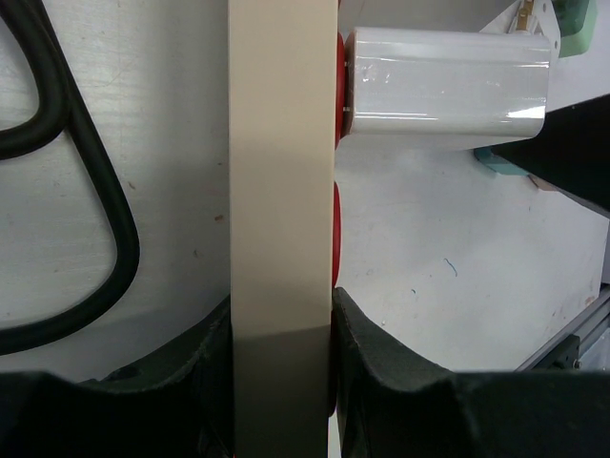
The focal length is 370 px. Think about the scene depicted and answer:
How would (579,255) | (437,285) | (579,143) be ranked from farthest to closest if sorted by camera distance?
(579,255)
(437,285)
(579,143)

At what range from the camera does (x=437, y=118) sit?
0.351 ft

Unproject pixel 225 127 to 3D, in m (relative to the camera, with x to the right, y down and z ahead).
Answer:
(-0.032, -0.038, 0.136)

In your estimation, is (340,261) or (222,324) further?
(340,261)

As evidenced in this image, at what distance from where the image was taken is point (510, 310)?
0.338 meters

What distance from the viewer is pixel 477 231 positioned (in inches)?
10.83

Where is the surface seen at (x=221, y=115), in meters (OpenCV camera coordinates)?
(-0.033, -0.042, 0.135)

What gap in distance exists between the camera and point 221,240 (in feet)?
0.464

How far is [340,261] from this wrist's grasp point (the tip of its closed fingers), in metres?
0.045

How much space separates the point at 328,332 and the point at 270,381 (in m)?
0.021

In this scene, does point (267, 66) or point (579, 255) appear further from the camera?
point (579, 255)

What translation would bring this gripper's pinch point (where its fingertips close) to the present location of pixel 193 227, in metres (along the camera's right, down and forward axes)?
(-0.034, -0.026, -0.014)

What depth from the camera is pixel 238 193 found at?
97 millimetres

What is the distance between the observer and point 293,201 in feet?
0.327

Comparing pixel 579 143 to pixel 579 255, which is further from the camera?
pixel 579 255

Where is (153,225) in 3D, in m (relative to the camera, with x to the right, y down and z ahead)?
(-0.053, -0.002, 0.125)

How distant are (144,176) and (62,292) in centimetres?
4.3

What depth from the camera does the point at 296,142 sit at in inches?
3.85

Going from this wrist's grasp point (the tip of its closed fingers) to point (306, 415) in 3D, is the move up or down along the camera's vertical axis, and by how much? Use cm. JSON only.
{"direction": "down", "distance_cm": 2.9}

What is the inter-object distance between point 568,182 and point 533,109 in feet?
0.238

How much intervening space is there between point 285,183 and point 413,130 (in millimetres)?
42

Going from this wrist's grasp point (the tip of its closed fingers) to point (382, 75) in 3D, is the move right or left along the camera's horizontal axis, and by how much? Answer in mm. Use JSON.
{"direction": "right", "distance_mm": 28}

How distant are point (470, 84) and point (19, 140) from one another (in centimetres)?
12.1

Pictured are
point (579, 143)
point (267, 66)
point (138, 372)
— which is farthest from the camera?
point (579, 143)

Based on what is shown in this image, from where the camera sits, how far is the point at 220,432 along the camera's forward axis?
0.090 metres

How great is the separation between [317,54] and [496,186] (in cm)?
23.7

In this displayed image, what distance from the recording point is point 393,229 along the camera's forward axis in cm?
20.9
